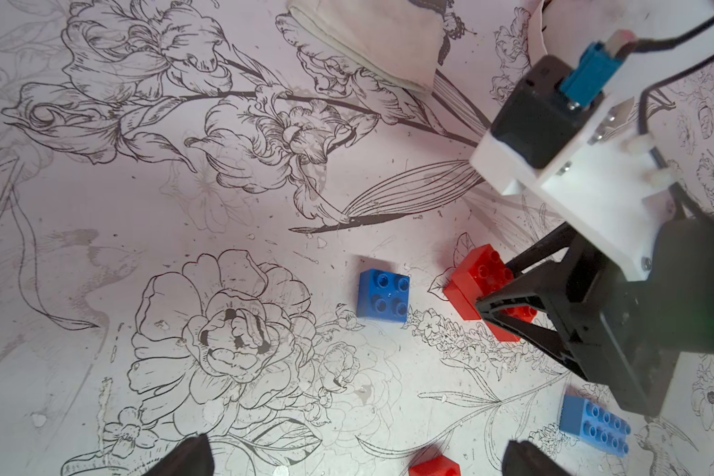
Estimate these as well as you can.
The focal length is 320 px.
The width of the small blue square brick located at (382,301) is 1.4 inches.
